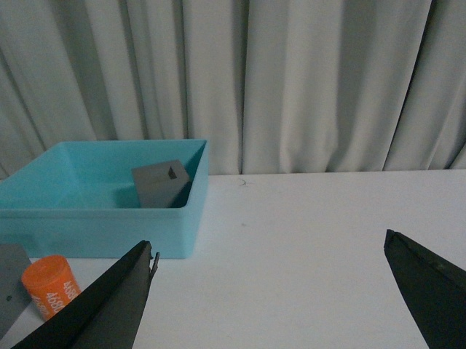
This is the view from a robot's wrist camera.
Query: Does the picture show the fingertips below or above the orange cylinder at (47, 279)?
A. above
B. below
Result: A
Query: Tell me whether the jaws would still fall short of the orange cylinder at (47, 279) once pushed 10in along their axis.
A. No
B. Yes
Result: A
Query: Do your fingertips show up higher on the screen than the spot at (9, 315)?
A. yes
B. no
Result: A
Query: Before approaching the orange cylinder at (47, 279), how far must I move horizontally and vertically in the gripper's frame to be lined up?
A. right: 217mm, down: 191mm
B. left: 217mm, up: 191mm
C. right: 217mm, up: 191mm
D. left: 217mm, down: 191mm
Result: D
